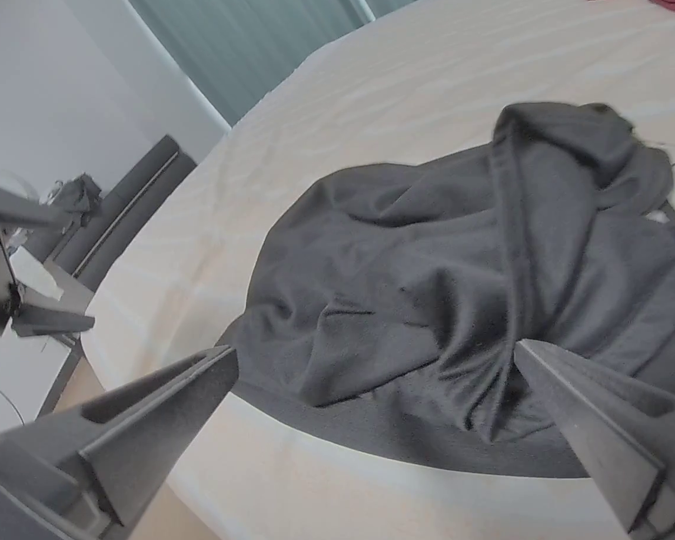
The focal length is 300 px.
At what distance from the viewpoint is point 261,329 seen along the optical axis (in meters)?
0.204

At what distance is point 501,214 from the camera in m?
0.132

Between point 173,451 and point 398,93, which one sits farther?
point 398,93

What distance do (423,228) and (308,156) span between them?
28.8 centimetres

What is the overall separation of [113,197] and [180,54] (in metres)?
1.160

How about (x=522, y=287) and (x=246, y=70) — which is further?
(x=246, y=70)

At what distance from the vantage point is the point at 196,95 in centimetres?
205.1

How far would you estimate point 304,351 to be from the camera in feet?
0.581

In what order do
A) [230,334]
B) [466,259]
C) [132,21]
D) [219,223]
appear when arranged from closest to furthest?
[466,259], [230,334], [219,223], [132,21]

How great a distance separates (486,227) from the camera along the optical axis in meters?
0.140

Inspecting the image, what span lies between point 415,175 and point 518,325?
0.117m

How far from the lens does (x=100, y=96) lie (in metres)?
1.565

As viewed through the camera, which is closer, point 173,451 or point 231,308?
point 173,451

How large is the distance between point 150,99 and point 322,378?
245.5 cm

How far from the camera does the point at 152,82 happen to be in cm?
177.6

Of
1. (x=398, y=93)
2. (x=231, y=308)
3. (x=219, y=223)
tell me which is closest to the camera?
(x=231, y=308)

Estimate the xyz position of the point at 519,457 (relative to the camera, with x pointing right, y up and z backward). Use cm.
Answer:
(6.6, -7.5, -9.9)

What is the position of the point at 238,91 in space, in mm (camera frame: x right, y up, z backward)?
(-765, 1272, -1956)

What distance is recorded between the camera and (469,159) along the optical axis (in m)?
0.166

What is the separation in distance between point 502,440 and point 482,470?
16mm

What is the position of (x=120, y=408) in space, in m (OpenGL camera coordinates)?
(-0.048, -0.033, -0.060)

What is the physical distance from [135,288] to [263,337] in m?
0.430

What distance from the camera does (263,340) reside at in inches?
7.76
